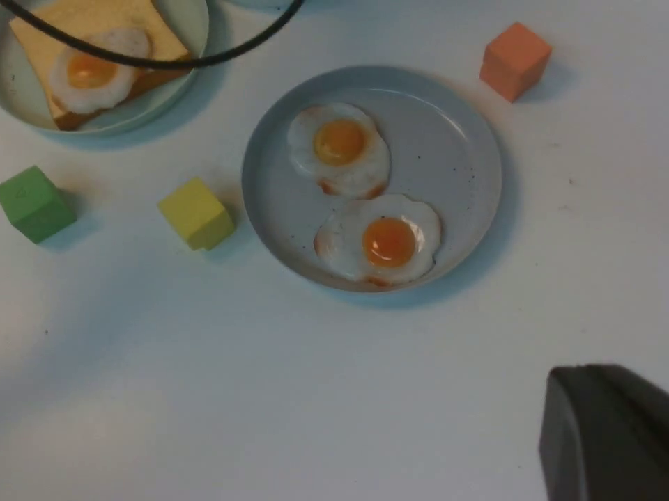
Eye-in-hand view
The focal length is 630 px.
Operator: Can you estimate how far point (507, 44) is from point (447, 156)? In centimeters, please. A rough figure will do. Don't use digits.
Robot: Nine centimetres.
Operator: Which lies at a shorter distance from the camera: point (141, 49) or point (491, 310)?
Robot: Point (491, 310).
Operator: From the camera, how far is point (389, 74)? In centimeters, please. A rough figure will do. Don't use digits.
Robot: Forty-nine centimetres.
